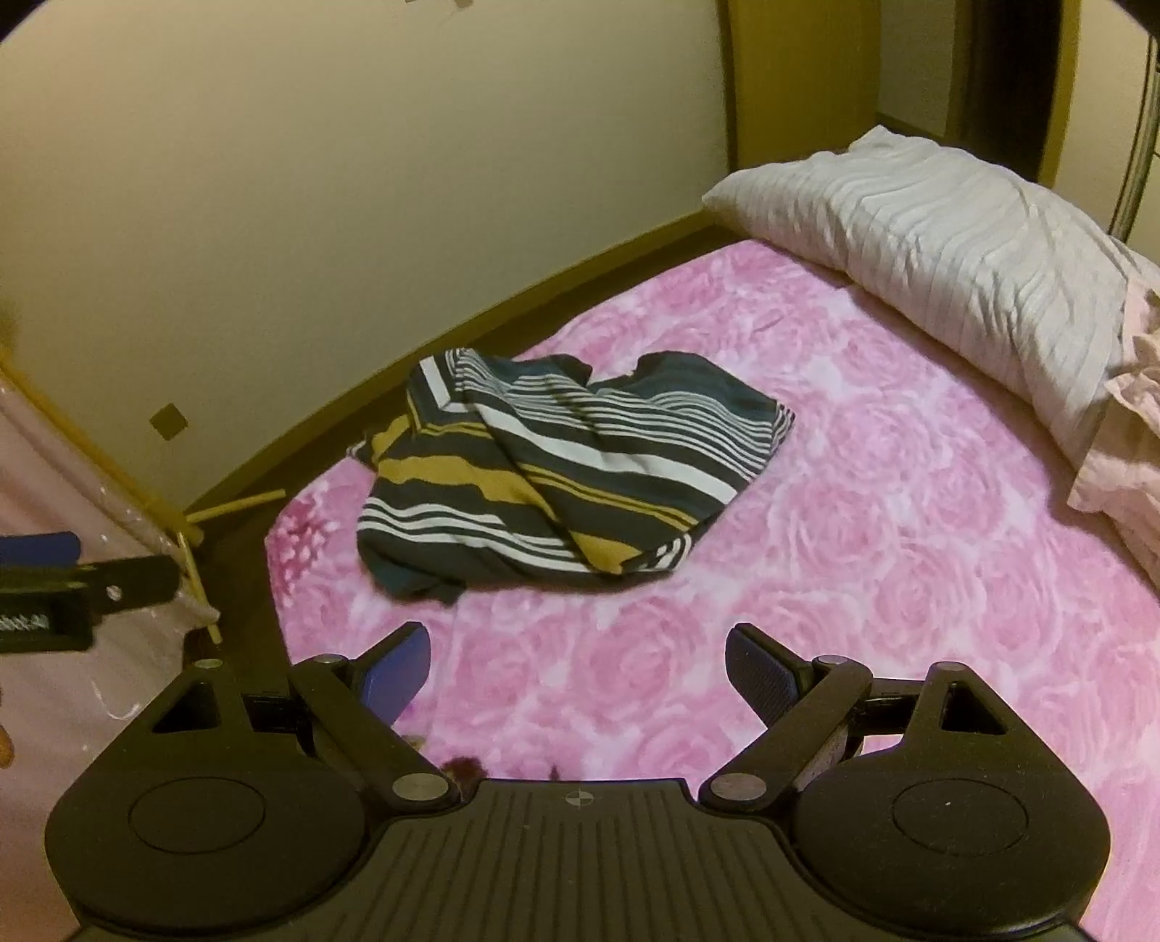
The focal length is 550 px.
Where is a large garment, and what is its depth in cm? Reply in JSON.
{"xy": [513, 472], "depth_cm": 49.4}
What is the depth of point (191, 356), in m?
1.09
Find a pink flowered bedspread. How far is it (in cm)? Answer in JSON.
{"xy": [908, 531], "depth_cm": 43.8}
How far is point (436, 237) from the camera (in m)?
1.27
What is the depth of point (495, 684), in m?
0.42
